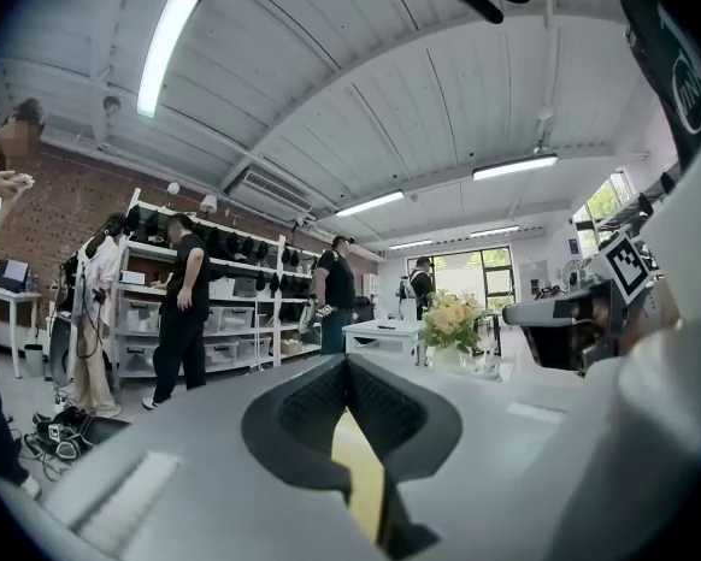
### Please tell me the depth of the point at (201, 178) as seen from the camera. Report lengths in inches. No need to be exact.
82 inches.

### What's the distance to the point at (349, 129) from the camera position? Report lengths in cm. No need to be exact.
169 centimetres.

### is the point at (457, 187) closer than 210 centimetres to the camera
No.

